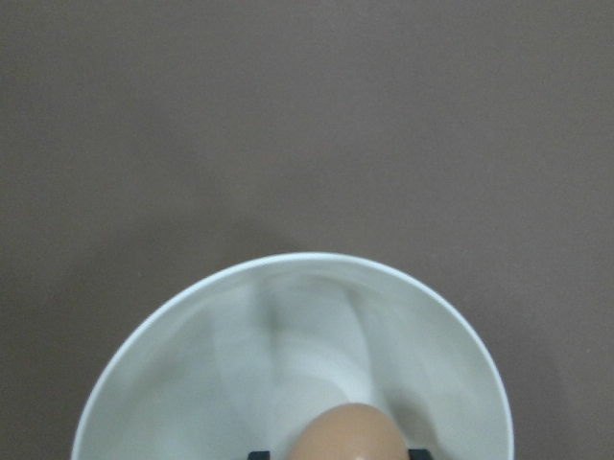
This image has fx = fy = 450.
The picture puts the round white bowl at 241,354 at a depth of 160 millimetres.
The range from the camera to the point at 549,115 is 179 millimetres.
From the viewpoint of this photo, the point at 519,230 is 179 millimetres away.
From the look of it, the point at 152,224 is 158 millimetres from the camera.
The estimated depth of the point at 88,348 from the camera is 157 millimetres.
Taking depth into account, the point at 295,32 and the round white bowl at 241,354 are 118 millimetres apart.
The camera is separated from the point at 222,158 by 161 millimetres.
